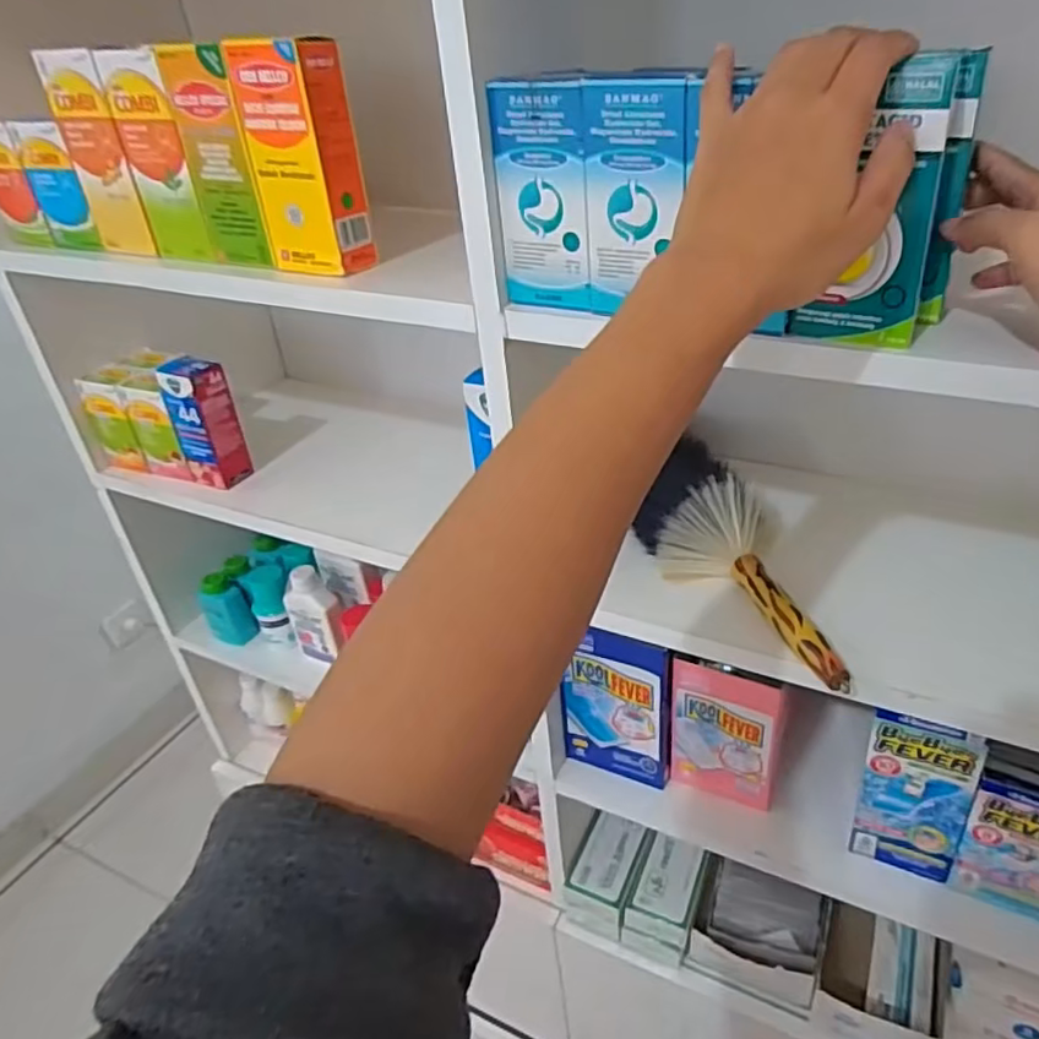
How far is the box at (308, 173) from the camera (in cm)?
48.7
